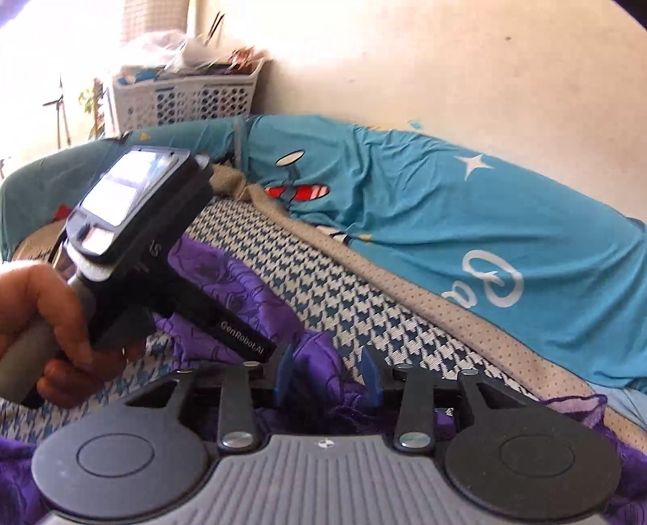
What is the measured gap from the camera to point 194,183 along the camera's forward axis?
0.138 m

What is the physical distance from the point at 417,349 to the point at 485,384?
197mm

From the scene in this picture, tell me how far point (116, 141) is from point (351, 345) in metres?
0.553

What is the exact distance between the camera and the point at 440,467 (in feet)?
0.156

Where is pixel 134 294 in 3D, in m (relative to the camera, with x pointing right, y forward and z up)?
(-0.108, 0.149, -0.008)

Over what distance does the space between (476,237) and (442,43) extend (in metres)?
0.302

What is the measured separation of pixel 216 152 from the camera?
22.31 inches

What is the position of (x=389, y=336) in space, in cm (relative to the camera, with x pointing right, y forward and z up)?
(6.2, 28.1, -5.4)

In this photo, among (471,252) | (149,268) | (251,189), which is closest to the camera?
(149,268)

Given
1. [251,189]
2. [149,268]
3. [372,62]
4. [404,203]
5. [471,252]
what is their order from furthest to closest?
[251,189] > [372,62] > [404,203] > [471,252] > [149,268]

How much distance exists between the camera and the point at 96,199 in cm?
13.5

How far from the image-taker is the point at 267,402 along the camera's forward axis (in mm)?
81

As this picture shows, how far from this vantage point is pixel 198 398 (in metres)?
0.076

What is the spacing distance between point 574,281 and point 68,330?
0.375 m

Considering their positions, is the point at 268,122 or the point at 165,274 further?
the point at 268,122

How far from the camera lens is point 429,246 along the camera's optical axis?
0.332 metres

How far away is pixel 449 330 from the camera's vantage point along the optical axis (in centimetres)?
28.7

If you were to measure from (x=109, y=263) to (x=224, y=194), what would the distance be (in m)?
0.508

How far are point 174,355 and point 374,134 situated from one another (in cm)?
36.9

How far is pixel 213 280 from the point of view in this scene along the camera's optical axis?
1.042 feet

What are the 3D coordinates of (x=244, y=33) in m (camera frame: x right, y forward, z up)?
(-0.251, 0.690, 0.775)

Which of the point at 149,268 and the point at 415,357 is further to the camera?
the point at 415,357

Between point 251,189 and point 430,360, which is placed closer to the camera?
point 430,360
